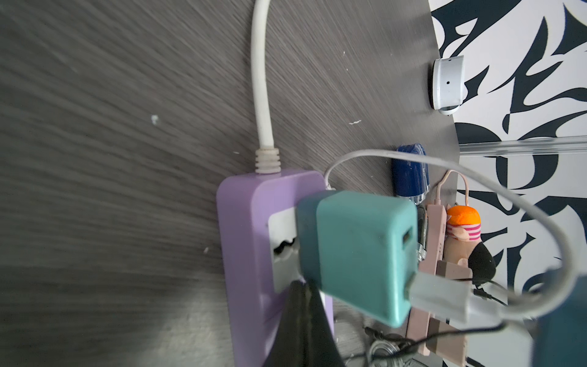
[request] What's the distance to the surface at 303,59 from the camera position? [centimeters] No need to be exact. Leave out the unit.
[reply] 13
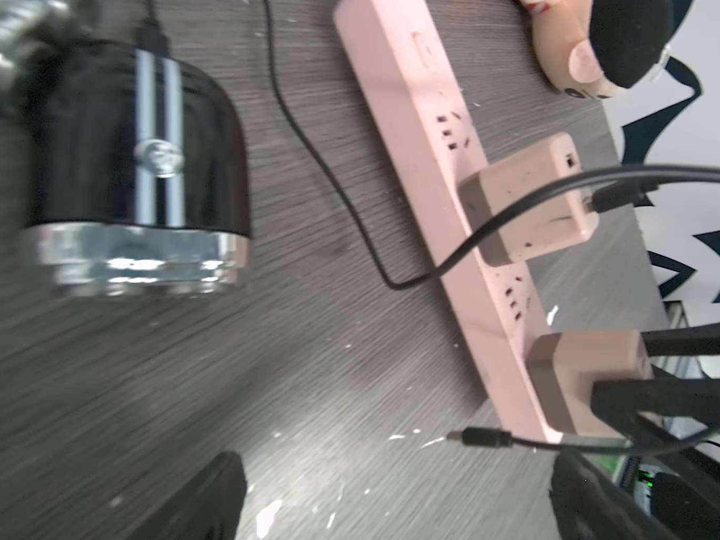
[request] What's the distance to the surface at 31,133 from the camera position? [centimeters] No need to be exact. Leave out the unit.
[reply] 10
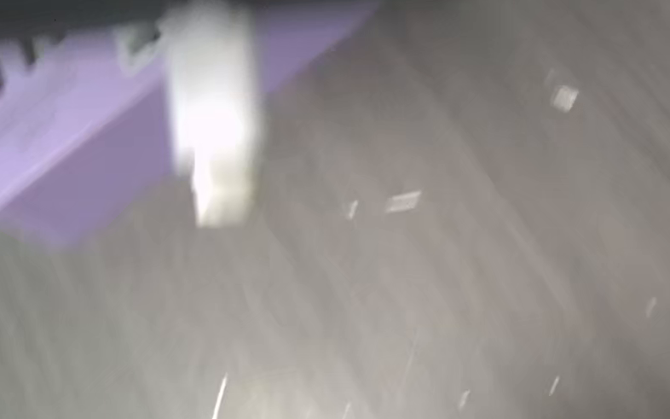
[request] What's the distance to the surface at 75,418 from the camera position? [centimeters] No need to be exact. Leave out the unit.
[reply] 20
